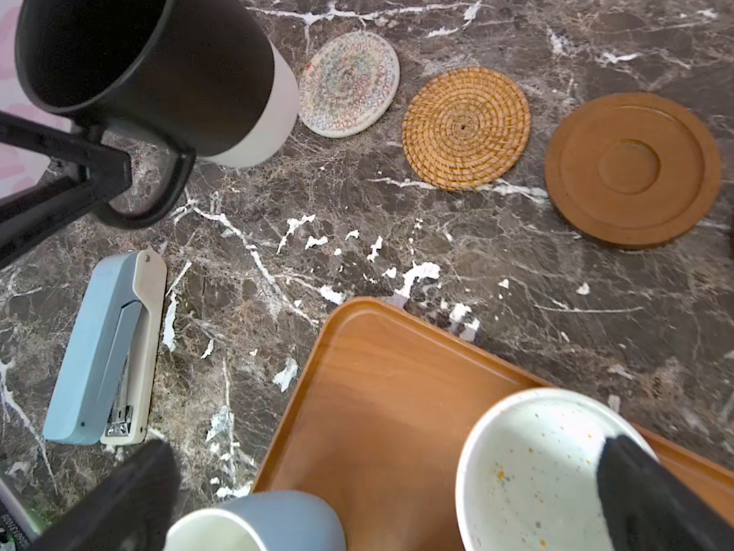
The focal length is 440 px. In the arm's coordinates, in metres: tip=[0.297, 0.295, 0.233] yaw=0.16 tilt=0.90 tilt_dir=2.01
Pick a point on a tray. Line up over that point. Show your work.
Tray: at (372, 376)
Going straight down, the gripper lands at: (469, 430)
Error right in the image: about -0.082 m
Error up in the image: about 0.028 m
Image right, in the arm's axes = (cos(yaw), sin(yaw)) = (cos(0.16), sin(0.16)) = (0.987, 0.159)
Image up, in the arm's axes = (-sin(yaw), cos(yaw)) = (-0.159, 0.987)
Move = error right * image right + error up * image up = -0.082 * (0.987, 0.159) + 0.028 * (-0.159, 0.987) = (-0.085, 0.015) m
New position = tip + move = (0.297, 0.295) + (-0.085, 0.015) = (0.212, 0.310) m
Distance to move = sqrt((-0.085)^2 + 0.015^2) = 0.086 m
Lined up already (within 0.02 m)? 0.086 >= 0.02, so no
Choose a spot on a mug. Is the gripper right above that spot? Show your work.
Mug: at (169, 43)
Going straight down, the gripper lands at: (469, 430)
Error right in the image: about -0.082 m
Error up in the image: about 0.128 m
Image right, in the arm's axes = (cos(yaw), sin(yaw)) = (cos(0.16), sin(0.16)) = (0.987, 0.159)
Image up, in the arm's axes = (-sin(yaw), cos(yaw)) = (-0.159, 0.987)
Move = error right * image right + error up * image up = -0.082 * (0.987, 0.159) + 0.128 * (-0.159, 0.987) = (-0.101, 0.113) m
New position = tip + move = (0.297, 0.295) + (-0.101, 0.113) = (0.196, 0.408) m
Distance to move = sqrt((-0.101)^2 + 0.113^2) = 0.152 m
Lined up (within 0.02 m)? 0.152 >= 0.02, so no
